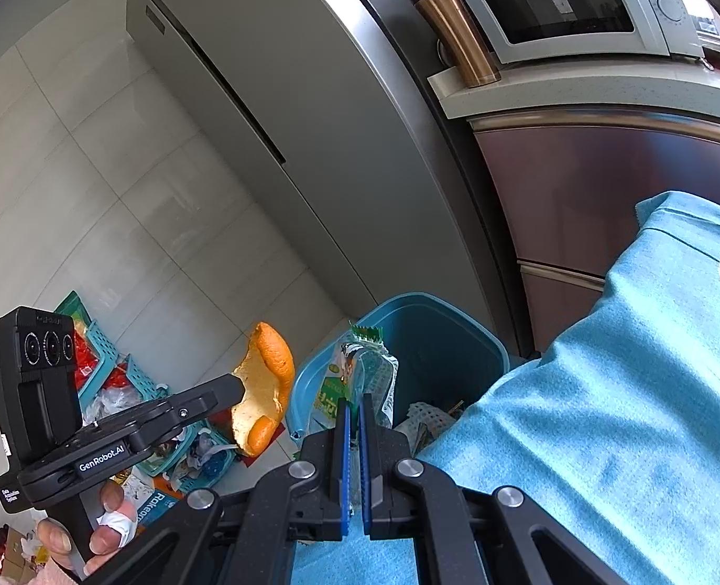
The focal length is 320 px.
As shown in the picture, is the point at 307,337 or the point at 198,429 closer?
the point at 198,429

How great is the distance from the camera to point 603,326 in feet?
0.46

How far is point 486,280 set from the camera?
2.194 feet

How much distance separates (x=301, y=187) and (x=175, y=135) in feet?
2.06

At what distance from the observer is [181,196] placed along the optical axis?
1.06m

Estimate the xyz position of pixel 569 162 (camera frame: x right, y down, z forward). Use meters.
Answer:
(0.321, -0.210, 0.391)

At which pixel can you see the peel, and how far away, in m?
(265, 390), 0.173 m

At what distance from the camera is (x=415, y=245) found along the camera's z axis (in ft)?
2.38

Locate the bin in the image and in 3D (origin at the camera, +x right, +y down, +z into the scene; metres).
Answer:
[433,332], at (0.081, 0.043, 0.347)

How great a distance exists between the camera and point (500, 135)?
456mm

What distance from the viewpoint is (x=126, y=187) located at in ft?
3.03

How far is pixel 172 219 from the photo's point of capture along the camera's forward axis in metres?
1.06

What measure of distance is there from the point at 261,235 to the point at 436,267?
32.55 inches

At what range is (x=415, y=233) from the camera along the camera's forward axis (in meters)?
0.69

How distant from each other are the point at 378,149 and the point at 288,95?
249mm

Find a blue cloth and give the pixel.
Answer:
[637,411]

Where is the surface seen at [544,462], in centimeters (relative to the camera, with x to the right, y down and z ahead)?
(8.7, 7.6, 11.6)

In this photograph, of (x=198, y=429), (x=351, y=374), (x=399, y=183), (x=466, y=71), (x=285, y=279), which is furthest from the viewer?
(x=285, y=279)

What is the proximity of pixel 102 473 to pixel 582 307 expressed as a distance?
75.4 cm

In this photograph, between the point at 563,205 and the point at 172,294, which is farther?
the point at 172,294
